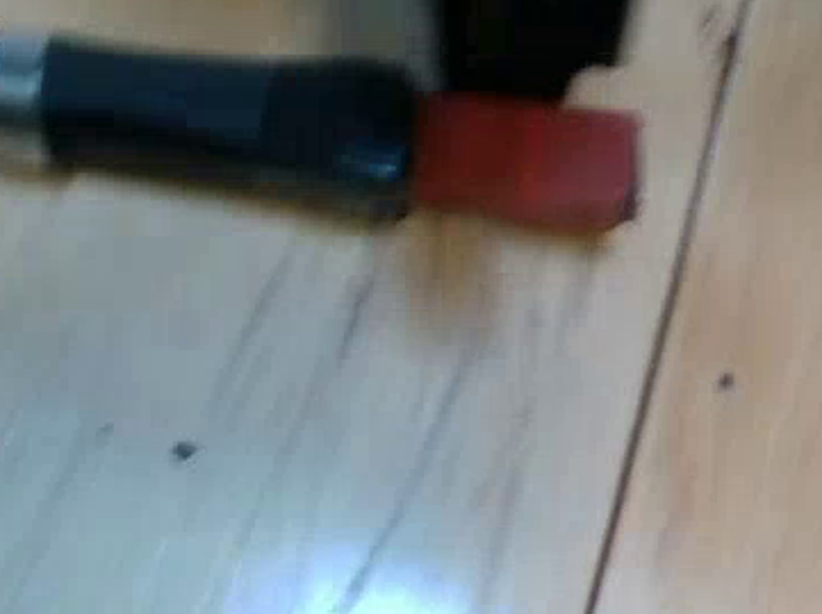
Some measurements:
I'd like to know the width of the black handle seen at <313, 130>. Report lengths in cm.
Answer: 2.4 centimetres
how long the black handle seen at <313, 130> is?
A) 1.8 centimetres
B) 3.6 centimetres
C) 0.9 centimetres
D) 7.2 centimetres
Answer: D)
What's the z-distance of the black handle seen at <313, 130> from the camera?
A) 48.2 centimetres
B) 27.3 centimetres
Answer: B)
